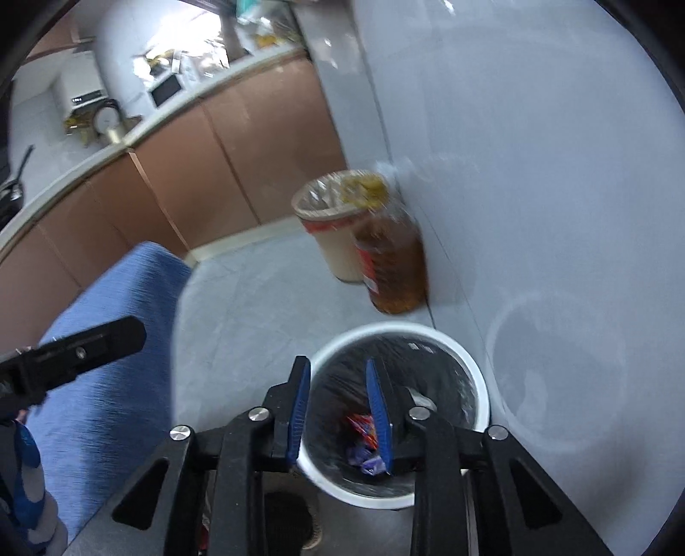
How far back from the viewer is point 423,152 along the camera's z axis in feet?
1.125

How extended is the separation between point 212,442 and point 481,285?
0.273 m

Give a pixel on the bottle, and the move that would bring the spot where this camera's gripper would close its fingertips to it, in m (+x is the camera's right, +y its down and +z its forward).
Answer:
[394,270], offset (0.128, -0.100, 0.471)

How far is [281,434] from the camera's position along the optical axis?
0.071m

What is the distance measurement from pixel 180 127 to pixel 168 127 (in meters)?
0.061

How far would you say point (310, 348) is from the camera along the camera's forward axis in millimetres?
714

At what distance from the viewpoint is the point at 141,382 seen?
0.648 ft

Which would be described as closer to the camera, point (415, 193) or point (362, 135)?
point (415, 193)

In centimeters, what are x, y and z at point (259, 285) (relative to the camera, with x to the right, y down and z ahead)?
(-30.1, -4.4, 97.1)

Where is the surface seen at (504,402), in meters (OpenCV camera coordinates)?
(0.171, 0.109, 0.217)

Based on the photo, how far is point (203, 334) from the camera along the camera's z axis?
0.873 metres

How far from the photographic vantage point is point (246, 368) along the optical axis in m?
0.721

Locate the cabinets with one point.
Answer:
(266, 141)

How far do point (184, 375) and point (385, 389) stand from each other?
89.2cm

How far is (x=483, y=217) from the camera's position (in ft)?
0.670

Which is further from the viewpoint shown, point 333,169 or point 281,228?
point 281,228

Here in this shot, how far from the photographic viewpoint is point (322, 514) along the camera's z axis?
1.306ft

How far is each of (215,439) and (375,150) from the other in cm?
85.1

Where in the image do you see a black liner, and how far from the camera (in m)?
[428, 364], 0.366 m

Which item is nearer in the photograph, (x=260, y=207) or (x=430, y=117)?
(x=430, y=117)
